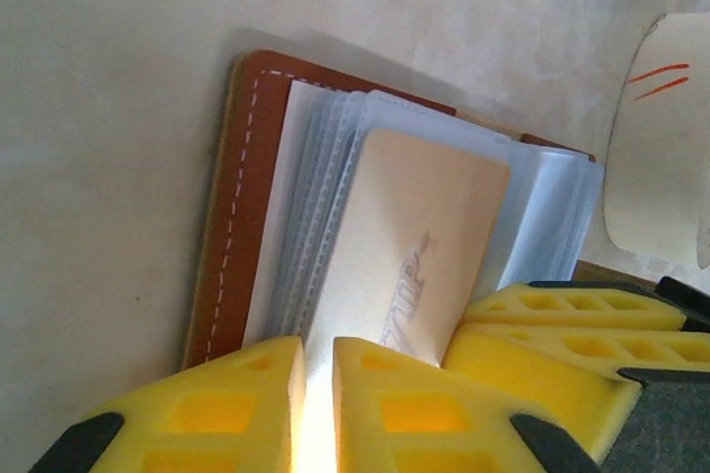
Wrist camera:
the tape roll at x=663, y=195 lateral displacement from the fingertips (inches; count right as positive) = +6
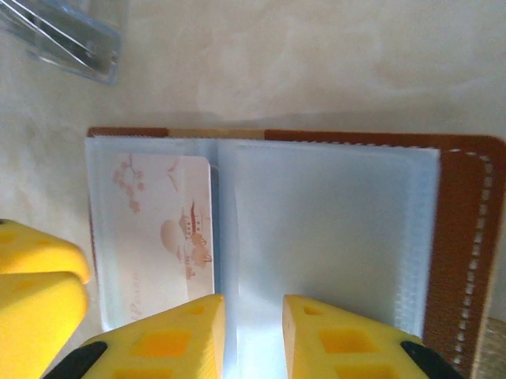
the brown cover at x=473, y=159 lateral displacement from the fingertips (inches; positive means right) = +2
